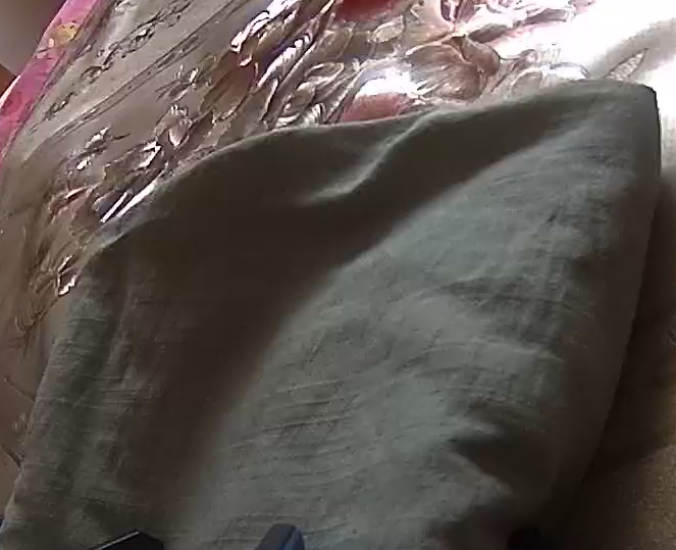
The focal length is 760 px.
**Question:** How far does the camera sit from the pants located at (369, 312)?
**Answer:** 16.6 centimeters

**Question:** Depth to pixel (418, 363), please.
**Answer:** 14.6 centimeters

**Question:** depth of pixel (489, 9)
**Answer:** 28.9 centimeters

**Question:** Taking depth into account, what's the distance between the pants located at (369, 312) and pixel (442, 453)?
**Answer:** 4.4 centimeters

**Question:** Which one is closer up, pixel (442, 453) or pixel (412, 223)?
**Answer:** pixel (442, 453)

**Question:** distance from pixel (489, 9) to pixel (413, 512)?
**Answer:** 22.5 centimeters

